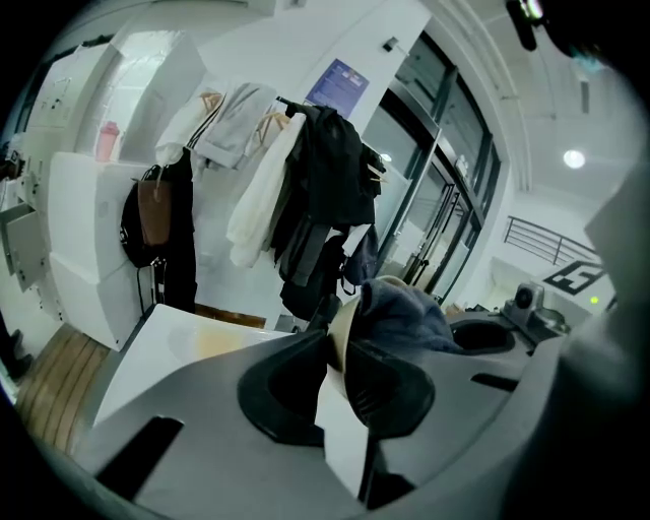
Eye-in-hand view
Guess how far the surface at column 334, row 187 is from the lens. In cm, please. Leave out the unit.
56.5
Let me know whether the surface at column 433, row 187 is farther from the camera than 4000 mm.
no
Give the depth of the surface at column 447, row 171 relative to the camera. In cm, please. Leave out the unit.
161.1
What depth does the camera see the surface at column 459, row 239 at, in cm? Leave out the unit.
222.0
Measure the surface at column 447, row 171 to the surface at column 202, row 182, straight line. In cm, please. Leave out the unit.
261.7
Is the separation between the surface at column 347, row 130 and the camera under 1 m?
yes
